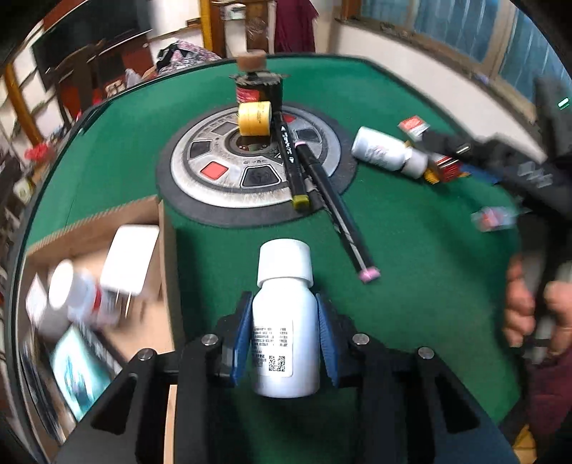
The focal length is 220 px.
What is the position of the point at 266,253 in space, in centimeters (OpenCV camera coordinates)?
(-1.0, 0.7, 11.7)

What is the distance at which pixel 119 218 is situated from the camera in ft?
0.479

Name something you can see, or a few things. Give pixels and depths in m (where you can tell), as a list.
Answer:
- open cardboard box (150, 330): 0.132 m
- white charger block (131, 261): 0.134 m
- table (411, 250): 0.179 m
- yellow tape roll (255, 118): 0.212 m
- red band (97, 297)
- white bottle (284, 321): 0.093 m

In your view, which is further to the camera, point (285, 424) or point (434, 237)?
point (434, 237)

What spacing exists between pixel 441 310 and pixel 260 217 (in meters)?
0.183

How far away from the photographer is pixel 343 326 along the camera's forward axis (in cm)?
8.6

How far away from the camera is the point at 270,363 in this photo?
0.087 m

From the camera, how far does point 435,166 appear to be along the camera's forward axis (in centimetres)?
18.8

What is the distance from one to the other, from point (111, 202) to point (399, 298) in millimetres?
313

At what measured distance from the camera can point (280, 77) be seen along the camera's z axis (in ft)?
0.746

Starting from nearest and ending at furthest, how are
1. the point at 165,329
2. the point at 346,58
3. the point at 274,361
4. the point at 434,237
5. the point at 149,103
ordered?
the point at 274,361 < the point at 165,329 < the point at 434,237 < the point at 149,103 < the point at 346,58

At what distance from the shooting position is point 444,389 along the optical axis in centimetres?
4.5

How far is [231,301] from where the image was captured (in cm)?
15.3

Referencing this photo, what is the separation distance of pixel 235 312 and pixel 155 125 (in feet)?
1.097

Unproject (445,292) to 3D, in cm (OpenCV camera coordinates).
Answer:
(14.8, 4.8, 15.9)

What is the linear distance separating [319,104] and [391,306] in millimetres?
311

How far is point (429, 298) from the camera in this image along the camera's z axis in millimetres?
157

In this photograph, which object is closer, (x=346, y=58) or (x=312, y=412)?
(x=312, y=412)
